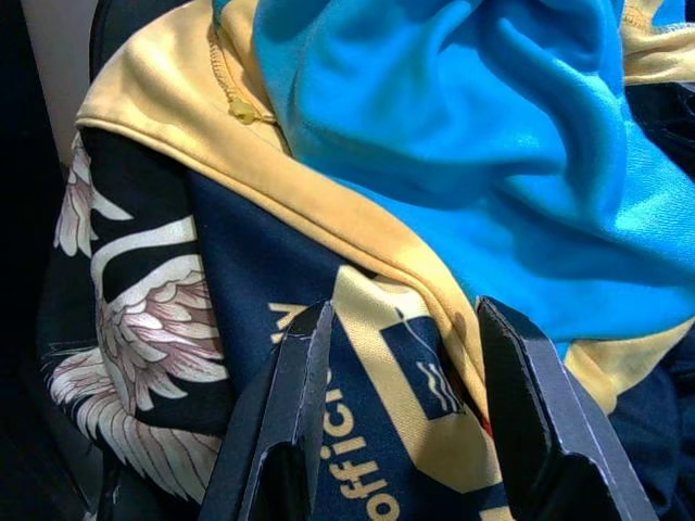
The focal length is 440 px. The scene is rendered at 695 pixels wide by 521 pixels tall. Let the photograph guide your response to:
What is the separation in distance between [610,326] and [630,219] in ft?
0.100

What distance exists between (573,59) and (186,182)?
116 millimetres

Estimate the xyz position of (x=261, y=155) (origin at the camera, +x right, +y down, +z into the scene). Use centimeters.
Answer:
(-2.6, -3.0, 12.8)

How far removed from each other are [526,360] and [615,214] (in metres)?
0.057

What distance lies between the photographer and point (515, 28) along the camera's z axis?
0.375 ft

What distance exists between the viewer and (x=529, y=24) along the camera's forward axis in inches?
4.54

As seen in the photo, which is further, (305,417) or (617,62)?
(617,62)

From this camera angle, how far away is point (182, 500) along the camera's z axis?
0.134 m

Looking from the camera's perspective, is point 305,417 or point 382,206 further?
point 382,206

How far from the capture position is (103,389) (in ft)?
0.482

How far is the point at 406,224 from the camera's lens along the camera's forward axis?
0.128 m

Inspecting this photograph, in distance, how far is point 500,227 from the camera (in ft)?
0.425

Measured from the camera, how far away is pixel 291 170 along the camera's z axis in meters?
0.125

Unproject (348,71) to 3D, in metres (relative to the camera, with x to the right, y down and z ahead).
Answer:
(-0.001, -0.052, 0.121)

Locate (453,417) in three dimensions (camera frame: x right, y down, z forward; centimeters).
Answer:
(2.6, 4.1, 11.3)

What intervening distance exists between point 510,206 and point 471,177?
1.5cm

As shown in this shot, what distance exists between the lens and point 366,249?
0.393 ft

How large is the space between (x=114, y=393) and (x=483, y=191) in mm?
132

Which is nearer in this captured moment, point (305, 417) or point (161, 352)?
point (305, 417)

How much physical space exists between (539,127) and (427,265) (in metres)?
0.047

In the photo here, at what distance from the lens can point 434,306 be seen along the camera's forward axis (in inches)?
4.64
